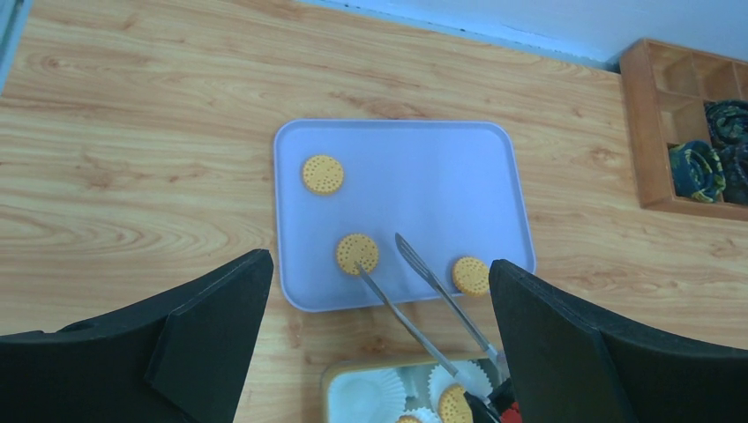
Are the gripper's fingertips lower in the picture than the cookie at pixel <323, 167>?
yes
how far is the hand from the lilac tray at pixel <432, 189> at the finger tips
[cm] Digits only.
33.6
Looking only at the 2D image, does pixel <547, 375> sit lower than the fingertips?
yes
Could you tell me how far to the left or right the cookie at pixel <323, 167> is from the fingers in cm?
left: 7.1
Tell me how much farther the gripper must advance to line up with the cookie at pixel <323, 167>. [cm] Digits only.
24.4
